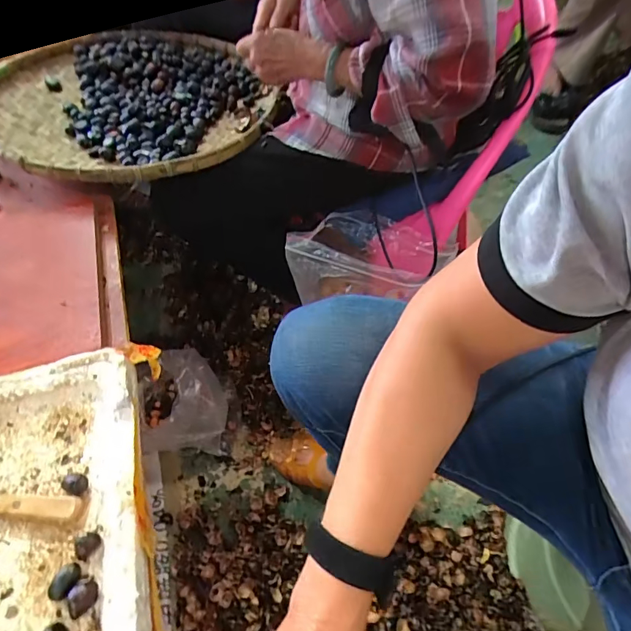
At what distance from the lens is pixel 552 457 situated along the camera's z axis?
0.393 meters

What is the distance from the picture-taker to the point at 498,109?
0.806 meters

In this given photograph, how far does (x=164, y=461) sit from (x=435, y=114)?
74.9 centimetres

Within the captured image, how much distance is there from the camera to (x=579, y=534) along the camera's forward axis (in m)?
0.389

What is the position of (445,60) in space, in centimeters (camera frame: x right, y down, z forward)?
(15.5, -30.3, 55.1)

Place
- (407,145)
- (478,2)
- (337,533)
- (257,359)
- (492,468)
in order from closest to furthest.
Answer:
(337,533) < (492,468) < (478,2) < (407,145) < (257,359)

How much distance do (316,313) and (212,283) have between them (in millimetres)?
717

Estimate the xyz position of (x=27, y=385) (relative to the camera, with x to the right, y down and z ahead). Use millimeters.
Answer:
(-307, 76, 478)

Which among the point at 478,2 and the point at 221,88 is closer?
the point at 478,2

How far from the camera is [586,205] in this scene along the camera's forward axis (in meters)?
0.241

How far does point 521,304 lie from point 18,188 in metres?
0.805

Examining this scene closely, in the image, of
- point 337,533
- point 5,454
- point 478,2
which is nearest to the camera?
point 337,533

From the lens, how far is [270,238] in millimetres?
833

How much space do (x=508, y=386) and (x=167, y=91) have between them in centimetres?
84.9

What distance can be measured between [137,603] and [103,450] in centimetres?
15.1

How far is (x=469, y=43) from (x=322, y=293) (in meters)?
0.362

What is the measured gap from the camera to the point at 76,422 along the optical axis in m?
0.475

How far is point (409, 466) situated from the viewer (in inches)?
12.25

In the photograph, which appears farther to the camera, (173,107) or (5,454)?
(173,107)

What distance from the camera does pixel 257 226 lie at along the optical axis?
806 millimetres

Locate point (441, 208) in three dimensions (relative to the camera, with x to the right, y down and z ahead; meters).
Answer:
(0.220, -0.184, 0.791)

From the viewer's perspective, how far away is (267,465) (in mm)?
828
